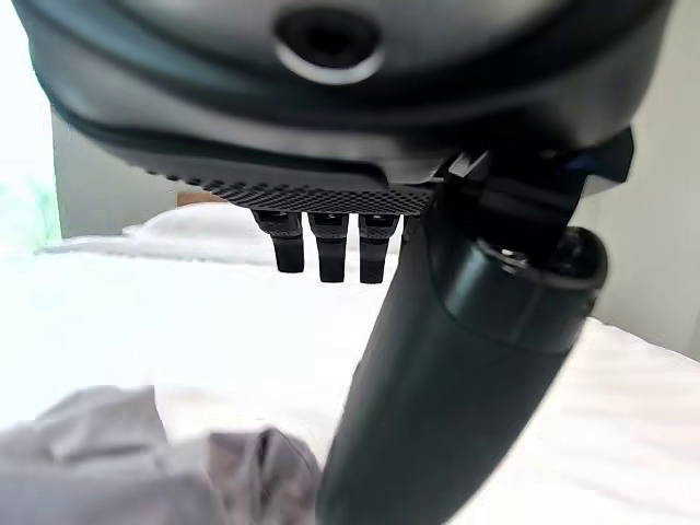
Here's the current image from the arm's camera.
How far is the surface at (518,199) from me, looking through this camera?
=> From the viewpoint of this photo, the surface at (518,199) is 6.8 cm away.
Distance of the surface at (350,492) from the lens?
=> The surface at (350,492) appears at a camera distance of 10.8 cm.
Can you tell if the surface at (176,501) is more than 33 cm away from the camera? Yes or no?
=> no
